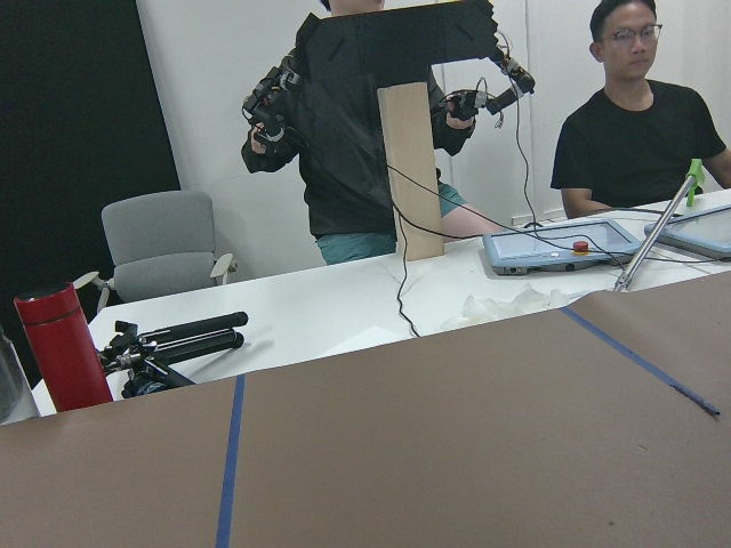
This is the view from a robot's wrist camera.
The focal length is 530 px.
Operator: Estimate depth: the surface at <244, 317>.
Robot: 0.923 meters.
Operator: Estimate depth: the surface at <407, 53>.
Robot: 1.122 meters.
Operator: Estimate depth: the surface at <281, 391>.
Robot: 0.573 meters.
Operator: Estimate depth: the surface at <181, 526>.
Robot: 0.405 meters.
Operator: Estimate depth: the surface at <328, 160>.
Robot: 1.518 meters.
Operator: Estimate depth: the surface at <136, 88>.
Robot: 2.090 meters.
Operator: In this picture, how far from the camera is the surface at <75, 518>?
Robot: 0.430 meters.
